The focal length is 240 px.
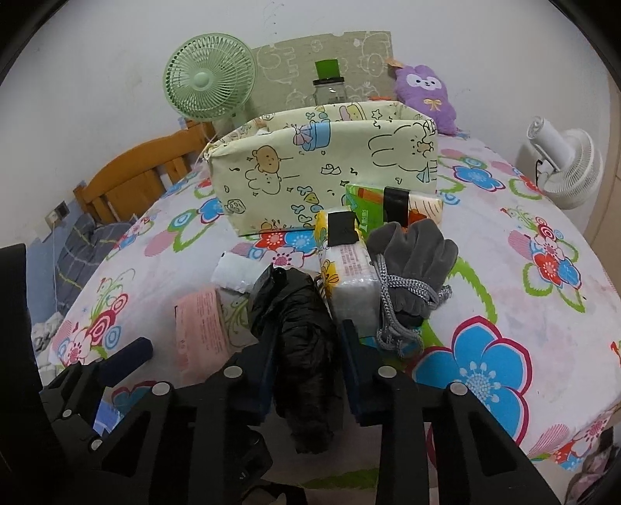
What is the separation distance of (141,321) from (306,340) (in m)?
0.178

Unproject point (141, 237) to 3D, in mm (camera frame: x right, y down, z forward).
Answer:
(-265, -45, 310)

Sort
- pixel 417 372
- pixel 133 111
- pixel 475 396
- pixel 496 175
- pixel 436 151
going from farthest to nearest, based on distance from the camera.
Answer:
1. pixel 133 111
2. pixel 496 175
3. pixel 436 151
4. pixel 417 372
5. pixel 475 396

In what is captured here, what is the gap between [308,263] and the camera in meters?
0.193

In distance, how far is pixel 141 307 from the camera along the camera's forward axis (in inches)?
7.61

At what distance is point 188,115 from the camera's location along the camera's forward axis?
40.9cm

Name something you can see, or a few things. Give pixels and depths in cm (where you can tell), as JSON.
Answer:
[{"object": "cream cartoon-print box", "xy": [326, 171], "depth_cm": 17.5}, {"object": "crumpled black bag", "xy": [307, 350], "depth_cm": 9.6}, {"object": "green tissue pack", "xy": [373, 206], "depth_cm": 15.7}, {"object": "green lid", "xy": [328, 69], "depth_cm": 38.9}, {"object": "white fan", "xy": [567, 167]}, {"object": "yellow tissue pack", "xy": [349, 268], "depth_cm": 11.1}]

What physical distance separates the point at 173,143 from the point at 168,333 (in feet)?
2.383

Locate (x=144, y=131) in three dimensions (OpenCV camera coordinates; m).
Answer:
(-0.591, -0.484, 0.606)

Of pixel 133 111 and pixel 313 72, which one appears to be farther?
pixel 133 111

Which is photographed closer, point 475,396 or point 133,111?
point 475,396

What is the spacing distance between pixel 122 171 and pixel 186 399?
1.049 meters

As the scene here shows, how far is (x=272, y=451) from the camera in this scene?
96mm

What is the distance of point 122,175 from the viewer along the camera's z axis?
708 mm

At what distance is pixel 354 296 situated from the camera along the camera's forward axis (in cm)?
10.5

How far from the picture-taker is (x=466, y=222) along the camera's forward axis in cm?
19.5

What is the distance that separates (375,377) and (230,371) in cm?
5.1

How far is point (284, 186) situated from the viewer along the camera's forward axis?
0.620 feet
